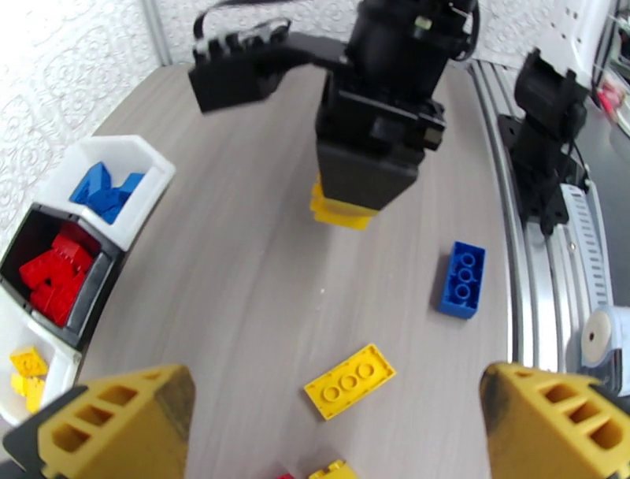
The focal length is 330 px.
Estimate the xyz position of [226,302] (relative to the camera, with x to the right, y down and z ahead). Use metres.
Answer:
(-0.096, 0.067, 0.283)

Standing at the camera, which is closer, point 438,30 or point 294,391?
point 438,30

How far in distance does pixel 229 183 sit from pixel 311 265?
150mm

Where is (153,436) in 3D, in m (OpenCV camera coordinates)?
(-0.047, 0.055, 0.063)

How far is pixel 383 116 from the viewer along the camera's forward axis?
5.64 inches

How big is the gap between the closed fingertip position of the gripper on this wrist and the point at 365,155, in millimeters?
119

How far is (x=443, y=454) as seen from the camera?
194mm

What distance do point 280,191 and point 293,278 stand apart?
0.11m

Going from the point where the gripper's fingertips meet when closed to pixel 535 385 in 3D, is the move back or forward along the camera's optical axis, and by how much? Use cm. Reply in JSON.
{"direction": "back", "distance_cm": 2.3}

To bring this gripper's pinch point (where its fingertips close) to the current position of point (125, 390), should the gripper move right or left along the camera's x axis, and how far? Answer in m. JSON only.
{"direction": "left", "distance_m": 0.060}

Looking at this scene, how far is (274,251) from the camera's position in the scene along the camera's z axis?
0.31 metres

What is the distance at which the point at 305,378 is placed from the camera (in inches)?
9.47

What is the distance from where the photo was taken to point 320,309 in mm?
276

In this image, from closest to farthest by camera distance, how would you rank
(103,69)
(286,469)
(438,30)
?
(438,30) → (286,469) → (103,69)

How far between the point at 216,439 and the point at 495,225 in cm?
33.6

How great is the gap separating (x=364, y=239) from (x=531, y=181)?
0.22 m

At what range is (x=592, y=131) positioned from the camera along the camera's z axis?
1.366 feet

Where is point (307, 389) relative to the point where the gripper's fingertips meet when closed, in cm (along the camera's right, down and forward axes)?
(-2.1, 7.4, 13.8)

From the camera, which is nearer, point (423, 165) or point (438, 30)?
point (438, 30)

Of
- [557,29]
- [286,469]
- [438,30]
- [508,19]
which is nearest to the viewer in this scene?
[438,30]

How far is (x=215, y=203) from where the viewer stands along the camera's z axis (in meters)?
0.35

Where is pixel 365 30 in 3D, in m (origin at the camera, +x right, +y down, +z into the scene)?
(0.017, -0.099, 0.141)

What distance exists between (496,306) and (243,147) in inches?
13.68

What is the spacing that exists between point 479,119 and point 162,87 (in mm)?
595

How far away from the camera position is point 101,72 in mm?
497

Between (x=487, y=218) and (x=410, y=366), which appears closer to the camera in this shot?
(x=410, y=366)

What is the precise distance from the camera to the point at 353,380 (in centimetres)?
23.1
